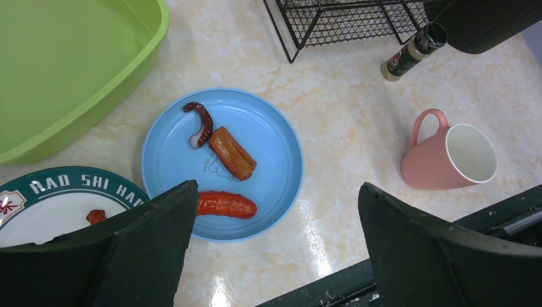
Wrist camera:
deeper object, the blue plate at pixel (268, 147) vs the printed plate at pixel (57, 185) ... the blue plate
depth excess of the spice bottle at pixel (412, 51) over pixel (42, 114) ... 9.9 centimetres
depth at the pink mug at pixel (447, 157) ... 34.0 centimetres
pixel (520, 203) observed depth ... 48.9 centimetres
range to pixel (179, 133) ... 35.5 centimetres
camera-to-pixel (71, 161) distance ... 32.0 centimetres
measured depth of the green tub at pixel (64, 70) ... 34.7 centimetres
